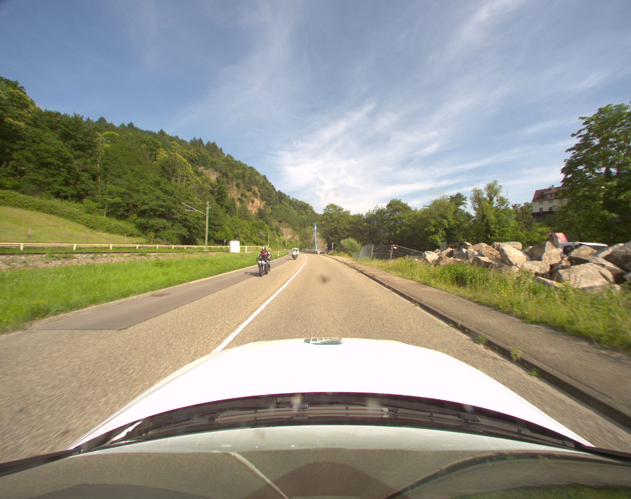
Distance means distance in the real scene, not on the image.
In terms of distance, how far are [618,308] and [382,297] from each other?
4.63 m

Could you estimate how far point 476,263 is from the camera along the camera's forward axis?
1098 centimetres

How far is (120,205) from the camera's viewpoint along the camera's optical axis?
1844 inches

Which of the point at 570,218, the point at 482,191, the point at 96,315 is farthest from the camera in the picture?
the point at 482,191

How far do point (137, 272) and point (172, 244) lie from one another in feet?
132

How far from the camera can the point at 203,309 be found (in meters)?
6.14

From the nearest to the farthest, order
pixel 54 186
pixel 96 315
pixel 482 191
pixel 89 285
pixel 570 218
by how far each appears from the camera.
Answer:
pixel 96 315 < pixel 89 285 < pixel 570 218 < pixel 482 191 < pixel 54 186

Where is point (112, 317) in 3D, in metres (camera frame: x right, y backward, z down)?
(-4.83, -5.49, 1.58)

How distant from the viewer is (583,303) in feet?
14.0

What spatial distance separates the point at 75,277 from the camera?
912 cm

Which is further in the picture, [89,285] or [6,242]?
[6,242]

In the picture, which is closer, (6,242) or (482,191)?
(6,242)

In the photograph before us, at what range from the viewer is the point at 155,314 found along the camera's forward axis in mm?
5759

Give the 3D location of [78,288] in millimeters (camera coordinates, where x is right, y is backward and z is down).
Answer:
(-8030, -7869, 1329)

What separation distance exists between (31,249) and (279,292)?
2567 centimetres

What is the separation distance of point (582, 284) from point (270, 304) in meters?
8.49

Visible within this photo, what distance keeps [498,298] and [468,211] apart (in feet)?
139

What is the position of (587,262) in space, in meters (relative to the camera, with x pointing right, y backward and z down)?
(8.00, -7.06, 0.42)

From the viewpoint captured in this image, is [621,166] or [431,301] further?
[621,166]

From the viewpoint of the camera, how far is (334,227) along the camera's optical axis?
2821 inches

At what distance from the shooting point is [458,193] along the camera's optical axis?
40.5 metres

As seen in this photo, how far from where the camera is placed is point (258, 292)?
8.47 m

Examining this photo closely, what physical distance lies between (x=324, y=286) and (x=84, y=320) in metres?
7.06
